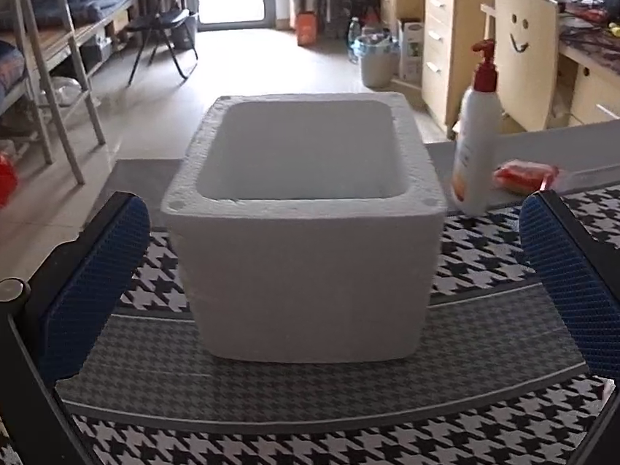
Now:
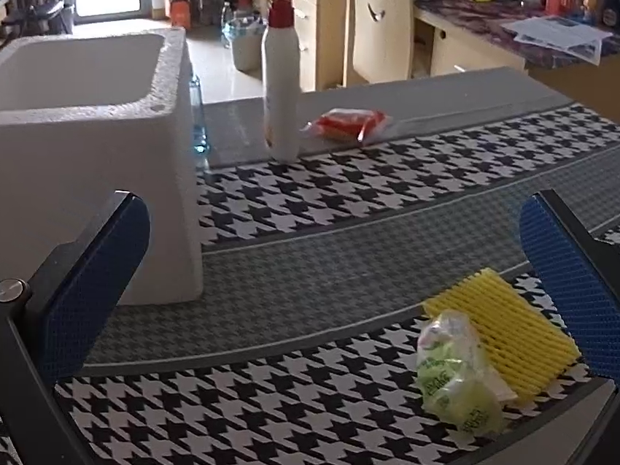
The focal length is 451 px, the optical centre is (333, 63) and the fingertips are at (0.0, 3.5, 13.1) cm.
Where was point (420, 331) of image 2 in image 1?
[603, 381]
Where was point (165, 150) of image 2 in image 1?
[431, 242]
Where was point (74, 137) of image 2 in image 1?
[344, 232]
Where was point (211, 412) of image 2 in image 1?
[429, 460]
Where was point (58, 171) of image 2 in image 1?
[317, 260]
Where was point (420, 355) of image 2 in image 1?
[607, 403]
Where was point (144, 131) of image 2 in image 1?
[418, 226]
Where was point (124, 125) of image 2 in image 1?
[400, 221]
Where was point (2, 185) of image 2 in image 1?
[246, 269]
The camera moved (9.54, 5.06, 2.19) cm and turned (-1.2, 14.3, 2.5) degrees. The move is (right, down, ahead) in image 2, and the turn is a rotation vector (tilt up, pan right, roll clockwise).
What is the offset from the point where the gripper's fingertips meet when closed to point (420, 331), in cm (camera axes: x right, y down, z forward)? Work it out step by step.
Same point in image 1: (603, 381)
Lens distortion: too large to triangulate
Estimated depth ≈ 27.4 cm
Right of the camera ≈ 6.2 cm
Down from the camera ≈ 18.9 cm
Offset = (right, down, depth) − fingertips = (6.2, 18.9, 27.4) − (0.0, 3.5, 13.1) = (6.2, 15.4, 14.3) cm
Between the fingers? no
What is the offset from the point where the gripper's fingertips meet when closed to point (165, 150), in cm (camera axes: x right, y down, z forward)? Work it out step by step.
Same point in image 1: (431, 242)
Lens distortion: too large to triangulate
Estimated depth ≈ 24.0 cm
Right of the camera ≈ -9.5 cm
Down from the camera ≈ 5.0 cm
Offset = (right, down, depth) − fingertips = (-9.5, 5.0, 24.0) − (0.0, 3.5, 13.1) = (-9.5, 1.5, 10.9) cm
Between the fingers? no
